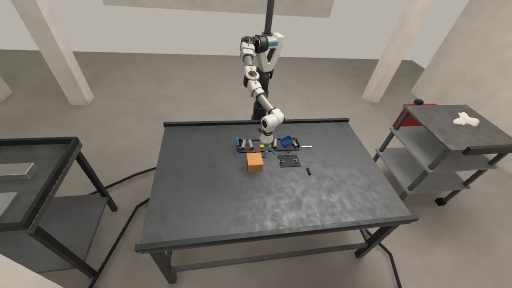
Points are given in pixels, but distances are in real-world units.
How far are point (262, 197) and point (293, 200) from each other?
20.9 cm

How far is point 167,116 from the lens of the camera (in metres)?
3.194

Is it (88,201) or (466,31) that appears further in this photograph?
(466,31)

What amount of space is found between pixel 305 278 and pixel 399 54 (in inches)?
133.90

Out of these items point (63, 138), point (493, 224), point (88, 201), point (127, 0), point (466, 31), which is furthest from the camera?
point (127, 0)

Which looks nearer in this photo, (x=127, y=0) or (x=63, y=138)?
(x=63, y=138)

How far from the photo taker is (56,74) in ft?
9.385

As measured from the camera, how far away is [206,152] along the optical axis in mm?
1734

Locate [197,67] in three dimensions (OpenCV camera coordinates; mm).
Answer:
(-1137, -1487, 4341)

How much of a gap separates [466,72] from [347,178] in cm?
332.9

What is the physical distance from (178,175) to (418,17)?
367.0 cm

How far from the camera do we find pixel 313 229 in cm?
132.7

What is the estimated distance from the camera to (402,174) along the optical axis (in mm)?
2294

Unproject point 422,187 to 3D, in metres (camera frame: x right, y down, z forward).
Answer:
(1.635, 0.427, 2.193)

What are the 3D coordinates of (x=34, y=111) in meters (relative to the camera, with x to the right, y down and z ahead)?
(-2.998, -0.440, 3.022)

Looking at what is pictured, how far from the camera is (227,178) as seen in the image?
5.166 feet

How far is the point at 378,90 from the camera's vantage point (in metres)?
3.806

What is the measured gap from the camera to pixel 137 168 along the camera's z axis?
8.192ft

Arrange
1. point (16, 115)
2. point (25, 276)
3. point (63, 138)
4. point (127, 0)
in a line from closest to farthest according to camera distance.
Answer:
point (25, 276)
point (63, 138)
point (16, 115)
point (127, 0)

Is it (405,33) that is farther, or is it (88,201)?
(405,33)

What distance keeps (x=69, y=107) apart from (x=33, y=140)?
81.96 inches

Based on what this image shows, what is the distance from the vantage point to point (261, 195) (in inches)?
59.01

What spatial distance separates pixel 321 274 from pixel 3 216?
2.122 metres
